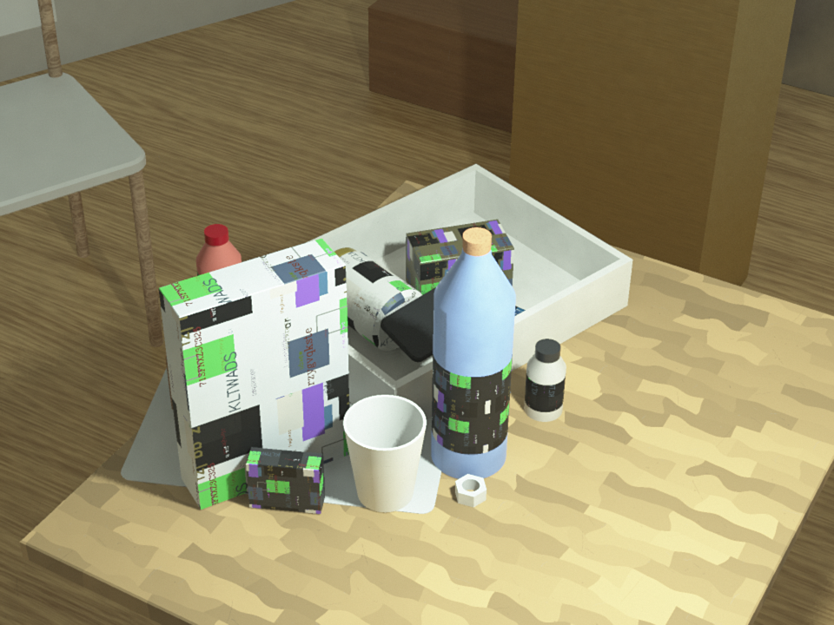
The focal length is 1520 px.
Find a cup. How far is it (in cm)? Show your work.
Location: (387, 467)
Opposite edges: (379, 395), (401, 508)
Size in the image = √((401 − 379)² + (508 − 395)²) = 115 px
Physical size ≈ 12.9 cm
Depth = focal length × physical size ÷ size in the image = 1520 × 12.9 ÷ 115 = 170.5 cm
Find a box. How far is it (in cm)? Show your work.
Location: (286, 480)
Opposite edges: (246, 476), (324, 484)
Size in the image = √((324 − 246)² + (484 − 476)²) = 78 px
Physical size ≈ 8.7 cm
Depth = focal length × physical size ÷ size in the image = 1520 × 8.7 ÷ 78 = 169.5 cm
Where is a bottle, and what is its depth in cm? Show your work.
Location: (472, 362)
Opposite edges: (432, 352), (511, 354)
Size in the image = √((511 − 432)² + (354 − 352)²) = 79 px
Physical size ≈ 8.6 cm
Depth = focal length × physical size ÷ size in the image = 1520 × 8.6 ÷ 79 = 165.5 cm
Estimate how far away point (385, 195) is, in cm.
364.7
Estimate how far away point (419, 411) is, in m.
1.68
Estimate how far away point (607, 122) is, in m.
2.90
